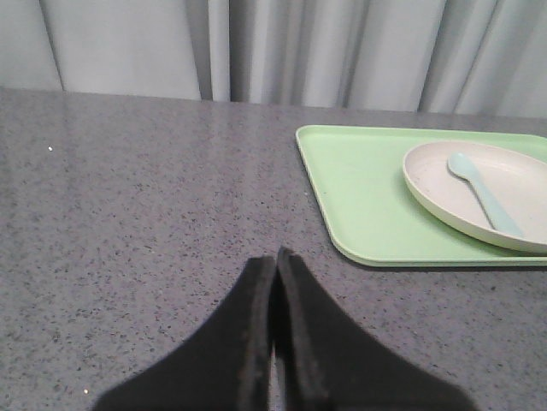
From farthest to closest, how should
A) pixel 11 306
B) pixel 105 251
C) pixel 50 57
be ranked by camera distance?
pixel 50 57
pixel 105 251
pixel 11 306

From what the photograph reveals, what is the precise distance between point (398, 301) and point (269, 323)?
254 millimetres

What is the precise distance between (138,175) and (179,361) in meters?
0.40

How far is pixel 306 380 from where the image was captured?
0.07 metres

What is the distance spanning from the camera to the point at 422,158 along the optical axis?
49.9cm

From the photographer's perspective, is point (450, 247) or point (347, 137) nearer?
point (450, 247)

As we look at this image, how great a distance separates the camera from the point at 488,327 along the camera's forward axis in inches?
12.15

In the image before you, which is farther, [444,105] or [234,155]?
[444,105]

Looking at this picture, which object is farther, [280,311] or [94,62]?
[94,62]

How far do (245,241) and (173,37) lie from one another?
35.7cm

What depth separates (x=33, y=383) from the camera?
0.794 feet

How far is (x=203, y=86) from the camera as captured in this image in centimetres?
64.0

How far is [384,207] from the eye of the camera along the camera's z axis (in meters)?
0.43

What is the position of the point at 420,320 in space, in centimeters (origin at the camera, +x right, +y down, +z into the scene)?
(10.7, 9.8, 30.8)

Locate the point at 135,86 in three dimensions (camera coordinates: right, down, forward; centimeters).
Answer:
(-20.5, -14.7, 62.2)

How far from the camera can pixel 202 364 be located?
2.61 inches

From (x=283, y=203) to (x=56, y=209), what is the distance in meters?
0.21

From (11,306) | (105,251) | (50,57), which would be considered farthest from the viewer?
(50,57)

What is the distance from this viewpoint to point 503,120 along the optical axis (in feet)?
2.26

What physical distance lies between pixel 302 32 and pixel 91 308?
489 millimetres

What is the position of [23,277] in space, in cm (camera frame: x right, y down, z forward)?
(-18.3, 6.7, 30.8)

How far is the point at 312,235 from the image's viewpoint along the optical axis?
382 millimetres

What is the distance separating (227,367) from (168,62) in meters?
0.60
